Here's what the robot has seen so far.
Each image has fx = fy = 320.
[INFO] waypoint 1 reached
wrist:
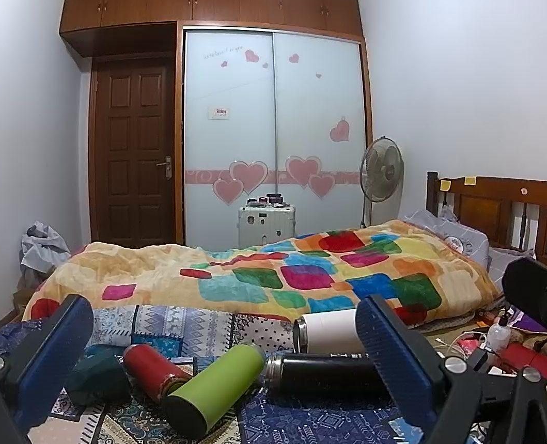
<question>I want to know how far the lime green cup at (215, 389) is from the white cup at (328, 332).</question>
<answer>Approximately 20.8 cm.</answer>
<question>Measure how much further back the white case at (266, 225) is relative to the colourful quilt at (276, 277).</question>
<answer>Depth difference is 105.0 cm.</answer>
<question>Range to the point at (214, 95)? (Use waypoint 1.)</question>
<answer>Depth: 222.0 cm.</answer>
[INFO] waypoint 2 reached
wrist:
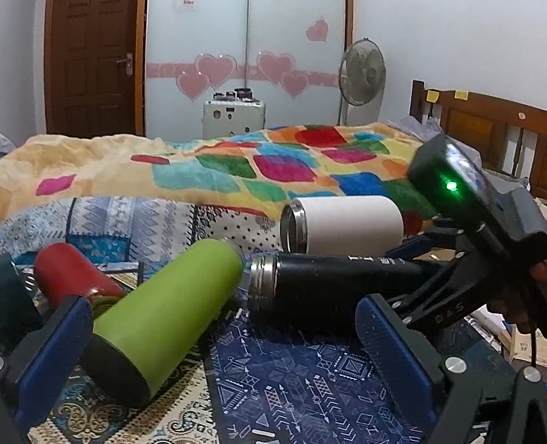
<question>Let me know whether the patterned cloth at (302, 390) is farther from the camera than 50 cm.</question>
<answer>No.</answer>
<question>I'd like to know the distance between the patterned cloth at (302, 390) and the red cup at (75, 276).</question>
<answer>My estimate is 20.3 cm.</answer>
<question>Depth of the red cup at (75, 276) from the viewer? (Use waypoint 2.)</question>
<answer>22.4 cm from the camera.</answer>
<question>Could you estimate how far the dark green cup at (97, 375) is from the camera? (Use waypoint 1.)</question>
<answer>That's 33.6 cm.</answer>
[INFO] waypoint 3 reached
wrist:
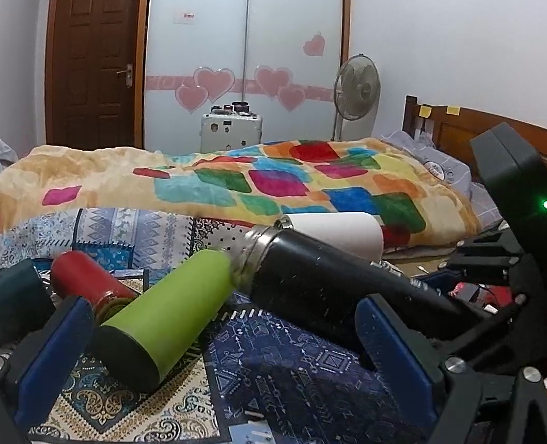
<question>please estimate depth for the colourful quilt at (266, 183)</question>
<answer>The colourful quilt at (266, 183) sits about 88.0 cm away.</answer>
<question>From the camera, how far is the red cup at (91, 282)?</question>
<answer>26.0 cm from the camera.</answer>
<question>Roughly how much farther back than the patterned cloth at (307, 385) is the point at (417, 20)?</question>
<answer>Close to 121.5 cm.</answer>
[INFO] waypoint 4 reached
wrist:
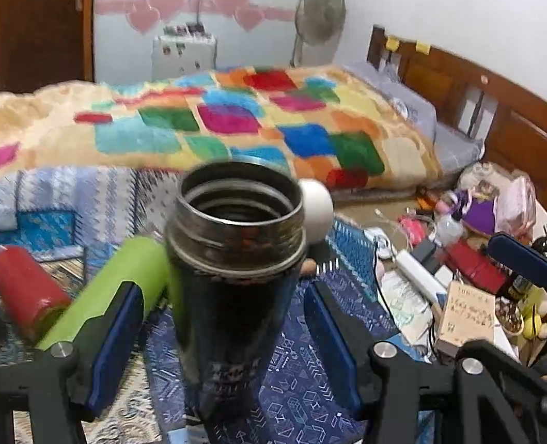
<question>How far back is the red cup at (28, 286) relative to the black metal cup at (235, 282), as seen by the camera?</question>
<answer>That's about 10.9 cm.</answer>
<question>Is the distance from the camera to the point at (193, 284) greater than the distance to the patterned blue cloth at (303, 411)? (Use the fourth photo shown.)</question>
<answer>No.</answer>
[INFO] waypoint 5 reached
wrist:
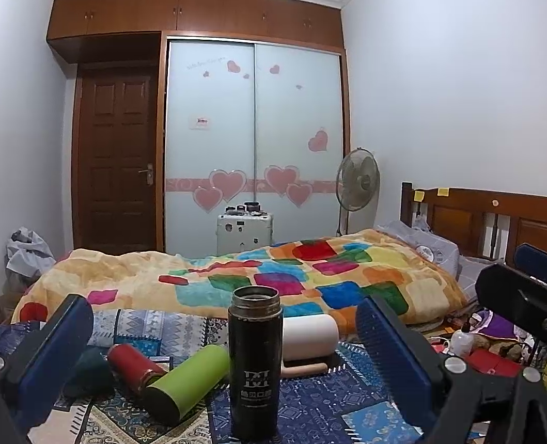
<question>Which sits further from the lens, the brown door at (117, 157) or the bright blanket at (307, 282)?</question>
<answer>The brown door sits farther back.</answer>
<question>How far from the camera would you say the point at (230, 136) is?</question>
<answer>Depth: 237.0 cm.</answer>
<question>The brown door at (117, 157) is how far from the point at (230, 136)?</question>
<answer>About 116.9 cm, straight-line.</answer>
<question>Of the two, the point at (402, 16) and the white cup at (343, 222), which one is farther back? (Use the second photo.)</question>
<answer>The point at (402, 16) lies farther out.</answer>
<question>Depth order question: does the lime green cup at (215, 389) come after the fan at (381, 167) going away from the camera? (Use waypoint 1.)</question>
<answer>No.</answer>
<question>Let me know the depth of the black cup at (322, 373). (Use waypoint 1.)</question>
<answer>Depth: 39.2 cm.</answer>
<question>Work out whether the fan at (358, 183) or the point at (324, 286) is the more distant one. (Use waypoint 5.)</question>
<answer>The fan at (358, 183), it's more distant.</answer>
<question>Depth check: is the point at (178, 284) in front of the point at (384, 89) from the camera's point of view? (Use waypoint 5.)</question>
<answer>Yes.</answer>
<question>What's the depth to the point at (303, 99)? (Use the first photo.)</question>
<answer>Somewhere near 235.9 cm.</answer>
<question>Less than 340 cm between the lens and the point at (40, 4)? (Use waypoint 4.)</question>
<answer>Yes.</answer>
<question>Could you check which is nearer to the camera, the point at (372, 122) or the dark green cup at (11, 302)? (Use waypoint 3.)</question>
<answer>Pretty sure it's the dark green cup at (11, 302).</answer>
